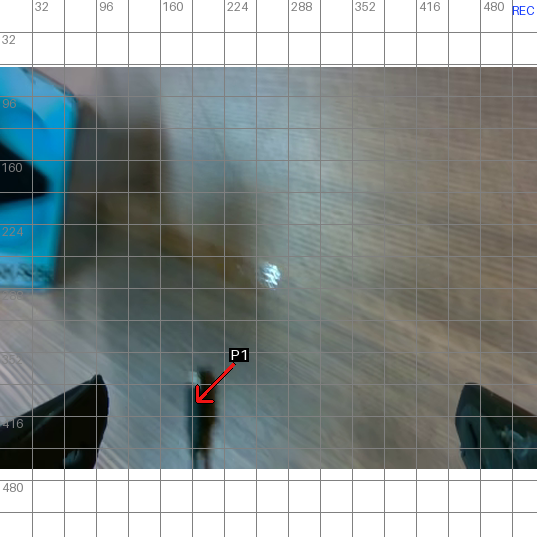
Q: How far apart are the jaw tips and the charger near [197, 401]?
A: 4.3 in
